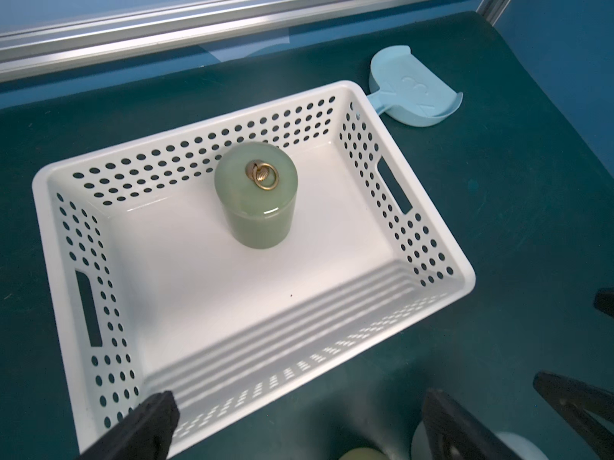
Give the depth of the basket @ (456, 258) relative to the camera. (in centimeters) A rough figure will do. Return JSON. Answer: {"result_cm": 25}
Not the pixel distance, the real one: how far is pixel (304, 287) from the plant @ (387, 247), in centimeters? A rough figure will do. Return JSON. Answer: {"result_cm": null}
Give a pixel on a tea canister, and its distance along the optical axis in centimeters. Return JSON. Answer: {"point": [256, 195], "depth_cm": 23}
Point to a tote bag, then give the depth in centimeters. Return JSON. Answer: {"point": null, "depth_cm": null}
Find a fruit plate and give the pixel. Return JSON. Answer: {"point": null}
